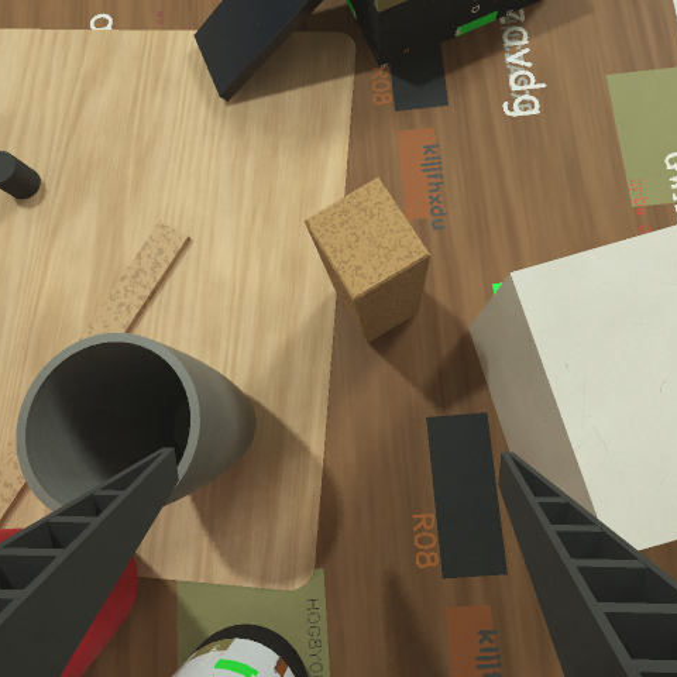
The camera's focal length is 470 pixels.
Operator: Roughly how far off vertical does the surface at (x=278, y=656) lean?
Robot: About 1 degree.
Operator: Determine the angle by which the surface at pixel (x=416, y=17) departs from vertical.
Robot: About 0 degrees.
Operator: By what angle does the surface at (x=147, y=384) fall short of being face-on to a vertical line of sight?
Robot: About 84 degrees.
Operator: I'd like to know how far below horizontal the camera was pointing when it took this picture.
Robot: About 78 degrees.
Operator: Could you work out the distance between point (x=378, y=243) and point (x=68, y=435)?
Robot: About 129 millimetres.
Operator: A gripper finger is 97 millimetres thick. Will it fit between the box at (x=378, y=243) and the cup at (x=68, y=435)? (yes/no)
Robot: No.
